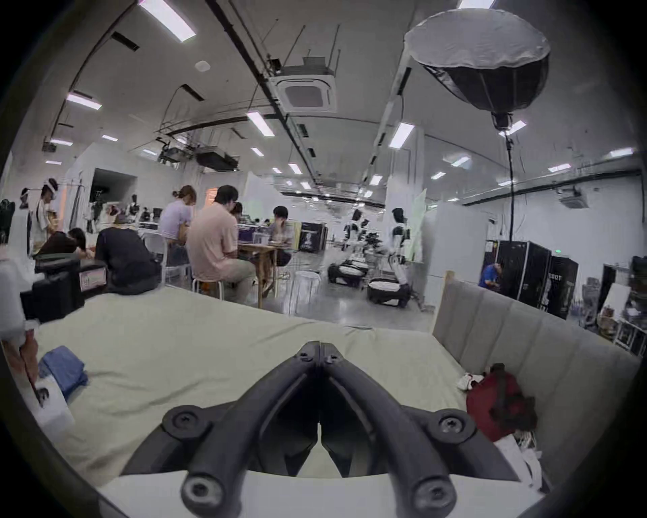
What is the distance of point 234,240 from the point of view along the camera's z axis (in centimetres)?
151.2

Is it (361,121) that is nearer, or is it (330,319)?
(330,319)

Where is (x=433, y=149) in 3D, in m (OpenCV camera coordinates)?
(3.885, -3.901, 5.360)

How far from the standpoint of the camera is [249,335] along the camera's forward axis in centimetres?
74.7

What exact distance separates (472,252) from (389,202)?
3.507m

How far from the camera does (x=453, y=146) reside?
5130 millimetres

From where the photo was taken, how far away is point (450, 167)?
5.528m

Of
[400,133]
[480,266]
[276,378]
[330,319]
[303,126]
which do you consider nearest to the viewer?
[276,378]

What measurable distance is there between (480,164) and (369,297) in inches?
278.26

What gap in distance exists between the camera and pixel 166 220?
143.8 cm

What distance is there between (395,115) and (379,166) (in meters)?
2.213

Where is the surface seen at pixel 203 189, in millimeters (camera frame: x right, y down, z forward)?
(-4833, -2811, 6415)

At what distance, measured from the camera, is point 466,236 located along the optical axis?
8.218 feet

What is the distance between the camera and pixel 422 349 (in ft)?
2.575

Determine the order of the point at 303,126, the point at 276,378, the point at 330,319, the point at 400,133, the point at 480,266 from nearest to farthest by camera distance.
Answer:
1. the point at 276,378
2. the point at 330,319
3. the point at 480,266
4. the point at 400,133
5. the point at 303,126

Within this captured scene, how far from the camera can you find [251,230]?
2.007 metres

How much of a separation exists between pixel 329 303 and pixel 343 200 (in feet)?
19.275

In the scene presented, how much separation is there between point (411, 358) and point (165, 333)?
3.428 feet

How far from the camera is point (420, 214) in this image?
335.2 cm

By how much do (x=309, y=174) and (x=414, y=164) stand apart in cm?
435.6

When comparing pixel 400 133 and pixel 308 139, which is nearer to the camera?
pixel 400 133

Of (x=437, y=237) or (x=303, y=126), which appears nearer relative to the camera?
(x=437, y=237)

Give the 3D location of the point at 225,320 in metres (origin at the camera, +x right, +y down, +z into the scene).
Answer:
(-0.475, 0.296, 0.827)
